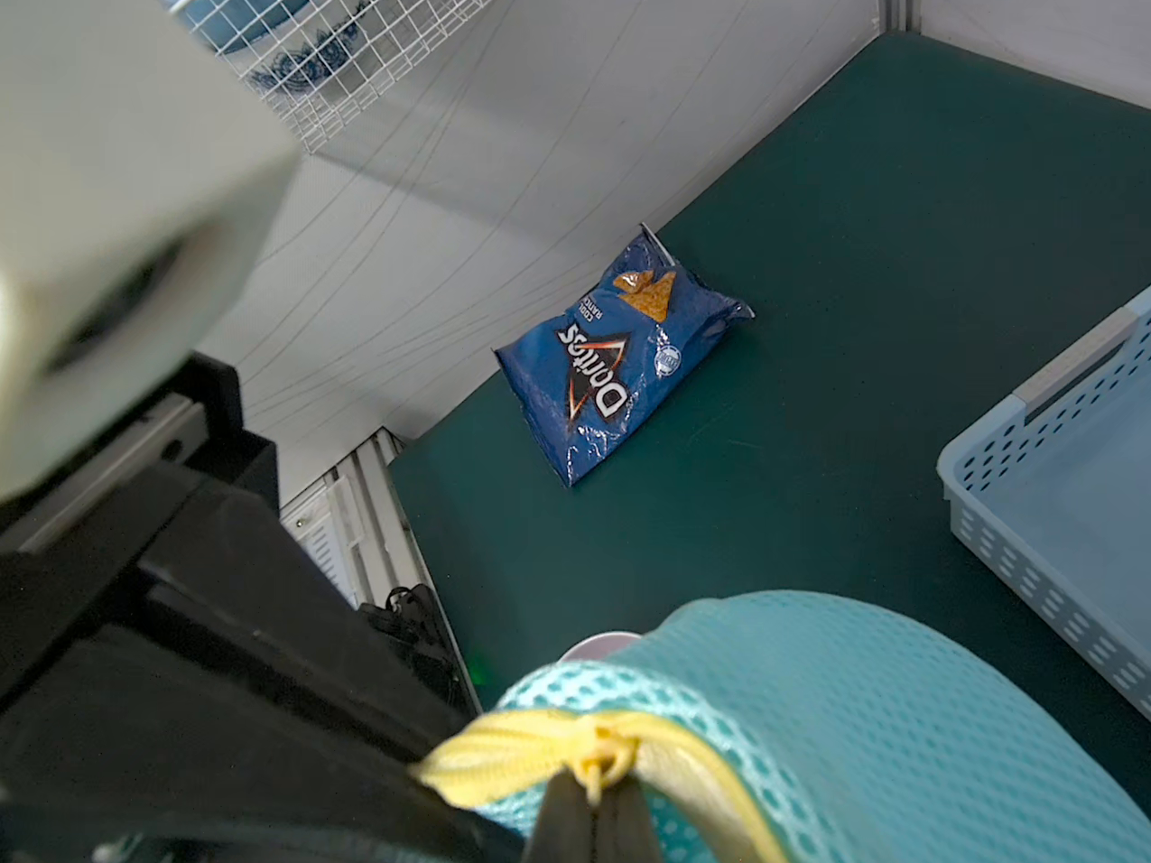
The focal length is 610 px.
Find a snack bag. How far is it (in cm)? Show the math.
Pixel: (594, 366)
Endpoints: (529, 422), (696, 280)
Size in the image = √((696 - 529)² + (422 - 280)²) = 219 px
Real size ≈ 19.9 cm
Depth = focal length · real size / size in the image = 610 · 19.9 / 219 = 55.4 cm
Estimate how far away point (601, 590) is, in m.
0.511
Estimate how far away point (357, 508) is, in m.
0.674
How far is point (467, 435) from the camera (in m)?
0.660
